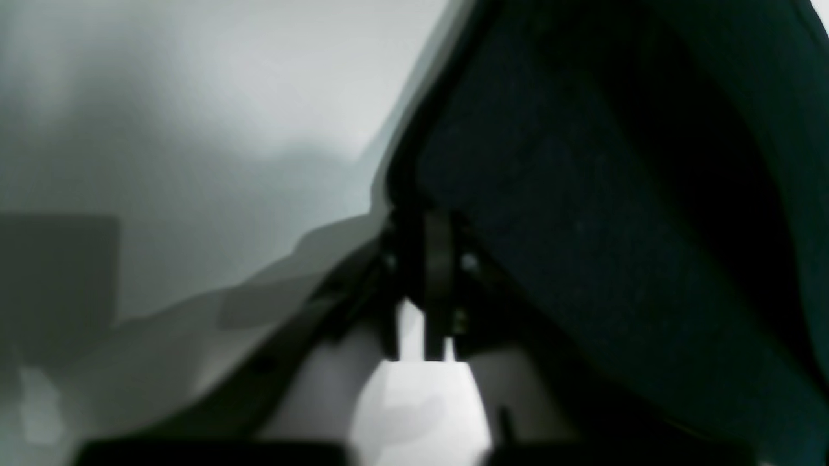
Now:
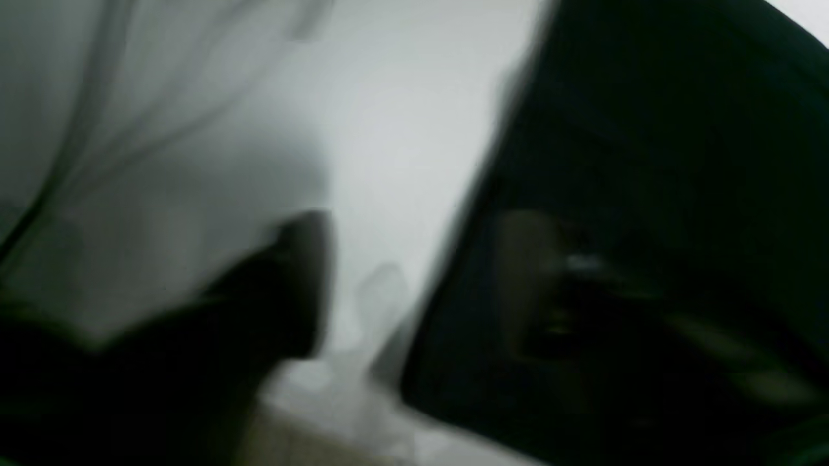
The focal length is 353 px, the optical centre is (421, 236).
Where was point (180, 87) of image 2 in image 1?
out of view
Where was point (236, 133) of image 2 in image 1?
out of view
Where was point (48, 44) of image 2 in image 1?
out of view
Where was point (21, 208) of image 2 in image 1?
out of view
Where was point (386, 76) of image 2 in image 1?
out of view
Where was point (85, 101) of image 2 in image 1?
out of view
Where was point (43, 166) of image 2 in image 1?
out of view
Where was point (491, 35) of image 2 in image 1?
out of view
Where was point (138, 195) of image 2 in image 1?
out of view
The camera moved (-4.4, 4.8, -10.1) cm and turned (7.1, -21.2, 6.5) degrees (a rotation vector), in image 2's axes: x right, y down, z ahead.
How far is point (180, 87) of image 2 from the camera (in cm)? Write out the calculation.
Match in image 1: out of view, so can't triangulate
Depth by eye ≈ 21.5 cm
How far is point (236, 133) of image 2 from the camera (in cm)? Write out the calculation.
Match in image 1: out of view, so can't triangulate
Depth by eye ≈ 21.5 cm
